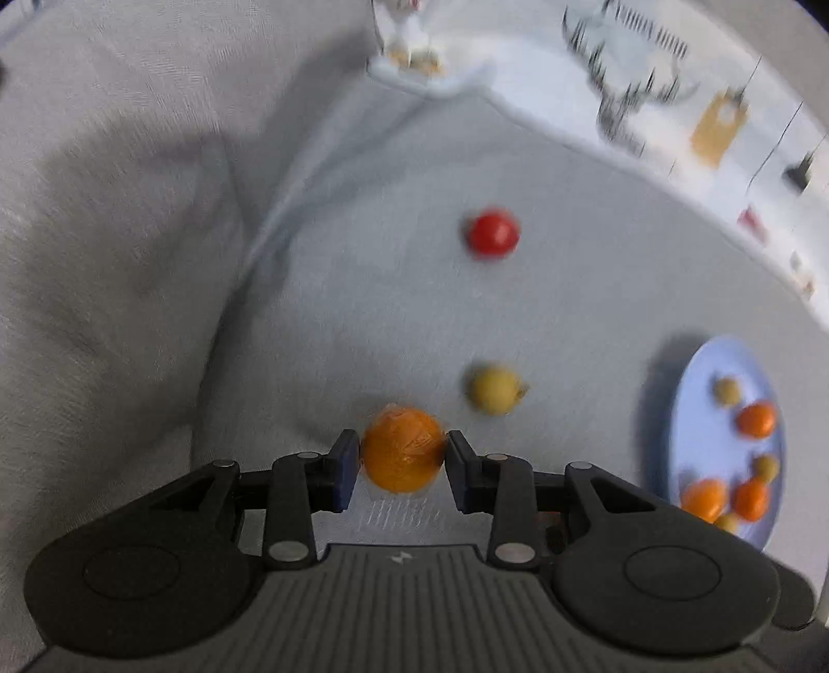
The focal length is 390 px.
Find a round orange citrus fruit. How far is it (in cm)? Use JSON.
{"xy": [403, 449], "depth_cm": 14.0}
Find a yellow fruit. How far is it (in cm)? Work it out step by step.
Position in the image: (494, 390)
Edges: (479, 409), (511, 370)
Size in pixels = √((511 - 479)² + (409 - 370)²) = 50 px
Physical size ≈ 2.7 cm
Depth = focal length · physical size / size in pixels = 390 · 2.7 / 50 = 21.1 cm
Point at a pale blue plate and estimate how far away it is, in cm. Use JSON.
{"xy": [695, 414], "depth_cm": 24.0}
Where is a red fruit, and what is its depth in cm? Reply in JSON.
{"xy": [492, 234], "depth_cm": 22.9}
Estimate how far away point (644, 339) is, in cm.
25.5
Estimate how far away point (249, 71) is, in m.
0.12
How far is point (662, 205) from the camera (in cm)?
30.9
